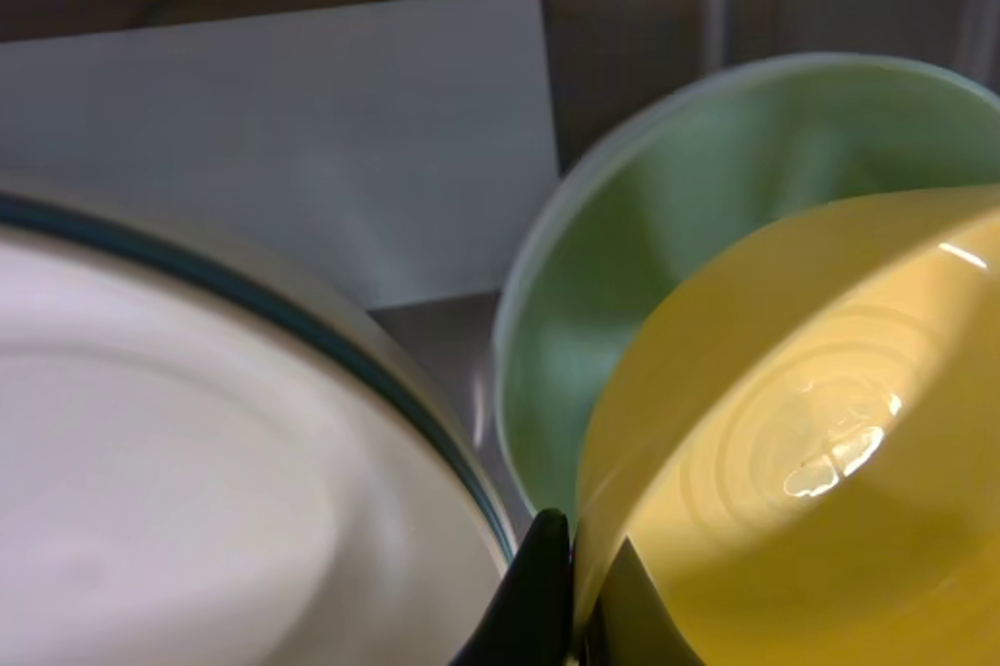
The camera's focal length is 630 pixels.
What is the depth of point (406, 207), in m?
0.157
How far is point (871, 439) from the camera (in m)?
0.135
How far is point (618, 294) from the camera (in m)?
0.174
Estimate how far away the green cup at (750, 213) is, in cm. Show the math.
Actual size ≈ 14.9 cm
Edge pixels: (496, 396), (947, 72)
Size in the image = √((947 − 496)² + (396 − 72)²) = 555 px
Depth = focal length × actual size ÷ size in the image = 630 × 14.9 ÷ 555 = 16.9 cm
